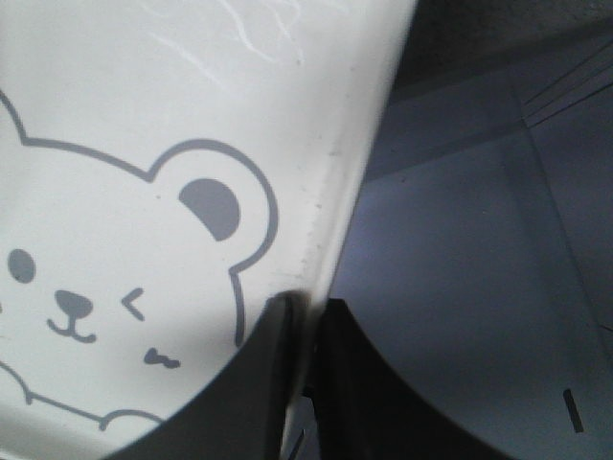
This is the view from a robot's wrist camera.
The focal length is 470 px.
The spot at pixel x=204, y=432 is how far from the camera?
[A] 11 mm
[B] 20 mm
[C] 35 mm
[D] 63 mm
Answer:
D
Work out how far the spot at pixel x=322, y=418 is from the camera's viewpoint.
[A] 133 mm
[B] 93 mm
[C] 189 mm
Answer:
B
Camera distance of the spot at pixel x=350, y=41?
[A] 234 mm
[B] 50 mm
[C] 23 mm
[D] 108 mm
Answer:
D
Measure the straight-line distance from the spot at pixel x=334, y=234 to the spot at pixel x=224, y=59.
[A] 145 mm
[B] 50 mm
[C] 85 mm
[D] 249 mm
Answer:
B
